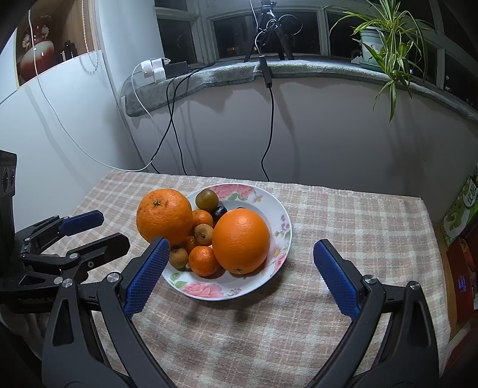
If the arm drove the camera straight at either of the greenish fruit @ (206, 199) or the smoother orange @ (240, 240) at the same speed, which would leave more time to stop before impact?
the greenish fruit

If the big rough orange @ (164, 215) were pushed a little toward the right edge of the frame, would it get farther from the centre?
no

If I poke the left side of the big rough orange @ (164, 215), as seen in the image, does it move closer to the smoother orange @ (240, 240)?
yes

